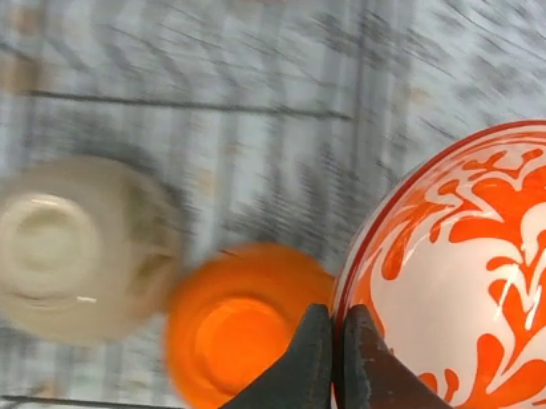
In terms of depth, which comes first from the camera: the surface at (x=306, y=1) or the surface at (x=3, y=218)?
the surface at (x=3, y=218)
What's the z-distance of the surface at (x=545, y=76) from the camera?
roughly 37.9 centimetres
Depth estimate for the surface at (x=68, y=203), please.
roughly 31.0 centimetres
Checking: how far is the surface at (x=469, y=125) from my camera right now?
roughly 38.0 centimetres
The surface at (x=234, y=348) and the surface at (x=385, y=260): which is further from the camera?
the surface at (x=234, y=348)
